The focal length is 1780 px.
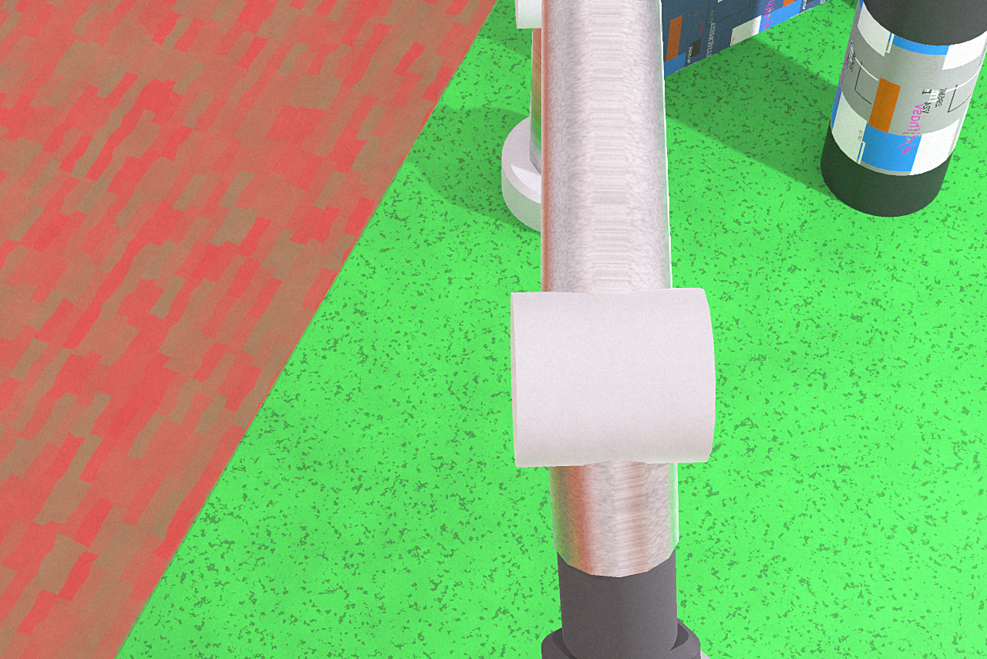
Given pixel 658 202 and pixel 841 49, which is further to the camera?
pixel 841 49

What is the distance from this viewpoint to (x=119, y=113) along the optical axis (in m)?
2.29

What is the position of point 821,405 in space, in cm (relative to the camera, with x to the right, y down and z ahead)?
(18.6, 4.3, 100.7)

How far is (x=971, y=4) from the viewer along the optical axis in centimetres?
93.5

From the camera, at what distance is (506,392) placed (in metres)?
1.01

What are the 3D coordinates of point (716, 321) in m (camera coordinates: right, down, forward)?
(0.131, -0.005, 1.039)

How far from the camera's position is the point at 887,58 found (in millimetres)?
979

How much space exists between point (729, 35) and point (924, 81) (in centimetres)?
19.7

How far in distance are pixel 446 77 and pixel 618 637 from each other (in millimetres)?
1742

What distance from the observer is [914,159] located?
1.04m

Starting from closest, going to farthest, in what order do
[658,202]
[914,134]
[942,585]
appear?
1. [658,202]
2. [942,585]
3. [914,134]

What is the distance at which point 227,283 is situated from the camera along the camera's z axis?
7.013 feet

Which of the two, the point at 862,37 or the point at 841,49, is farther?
the point at 841,49

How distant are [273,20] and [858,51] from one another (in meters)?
1.50

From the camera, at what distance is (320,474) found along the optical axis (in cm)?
98.1

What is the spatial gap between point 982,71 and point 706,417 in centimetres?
65.0

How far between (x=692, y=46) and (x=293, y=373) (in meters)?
0.34

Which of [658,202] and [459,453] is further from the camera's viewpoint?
[459,453]

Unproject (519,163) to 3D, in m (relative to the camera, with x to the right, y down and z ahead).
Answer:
(0.015, -0.099, 1.061)

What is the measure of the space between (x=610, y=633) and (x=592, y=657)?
0.61 inches

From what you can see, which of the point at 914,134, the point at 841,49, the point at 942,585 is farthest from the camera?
the point at 841,49

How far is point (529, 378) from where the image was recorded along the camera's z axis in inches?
22.77

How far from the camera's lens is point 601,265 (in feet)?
1.98
